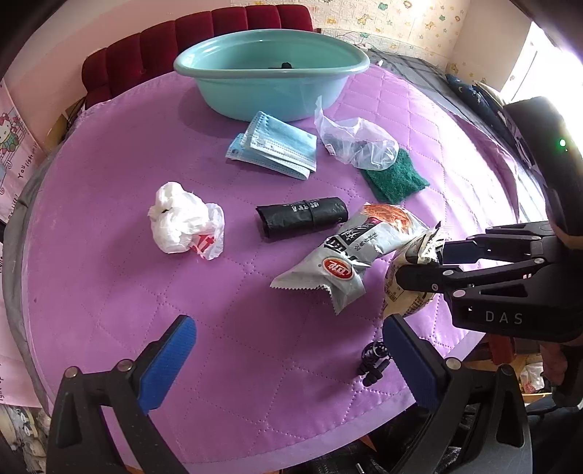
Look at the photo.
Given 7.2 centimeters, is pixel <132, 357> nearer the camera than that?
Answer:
no
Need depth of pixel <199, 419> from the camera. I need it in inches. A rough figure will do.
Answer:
5 inches
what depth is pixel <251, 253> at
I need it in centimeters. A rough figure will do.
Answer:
19 centimeters
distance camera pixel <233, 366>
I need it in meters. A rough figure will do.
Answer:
0.16 meters
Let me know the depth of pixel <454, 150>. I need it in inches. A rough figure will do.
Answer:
11 inches
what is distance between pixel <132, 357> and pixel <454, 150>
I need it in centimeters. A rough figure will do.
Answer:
51 centimeters
